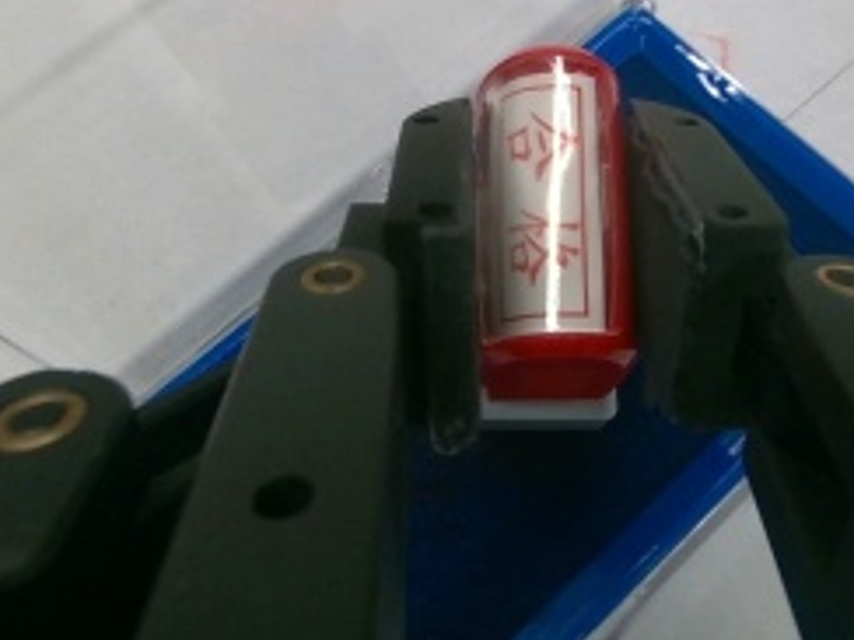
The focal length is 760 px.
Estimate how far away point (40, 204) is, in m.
0.176
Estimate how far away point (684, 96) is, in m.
0.159
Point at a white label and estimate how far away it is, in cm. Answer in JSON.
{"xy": [554, 229], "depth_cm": 10.2}
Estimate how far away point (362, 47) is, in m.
0.186
